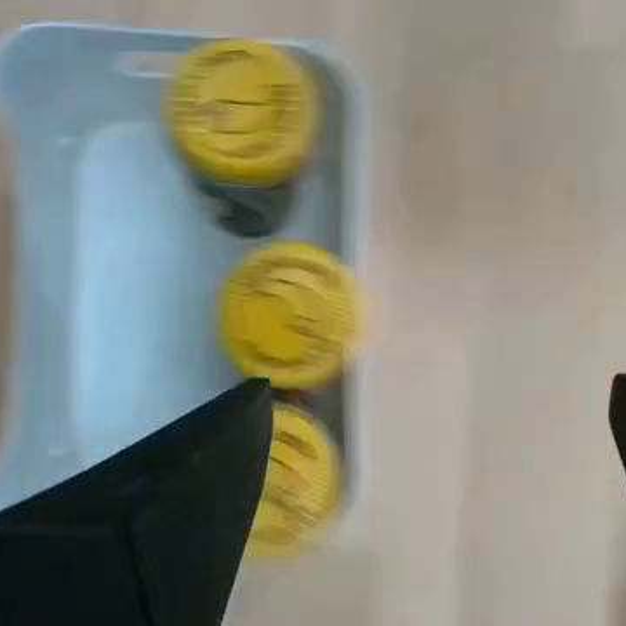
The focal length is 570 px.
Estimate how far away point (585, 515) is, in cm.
31.9
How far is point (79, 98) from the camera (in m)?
0.24
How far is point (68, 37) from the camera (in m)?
0.21
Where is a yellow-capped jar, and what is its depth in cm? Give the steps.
Location: (287, 298)
Edge pixels: (289, 242), (289, 388)
Apparent size = 388 − 242 = 146 px
Actual size ≈ 4.7 cm
Distance from the camera = focal length × actual size / apparent size = 570 × 4.7 / 146 = 18.3 cm
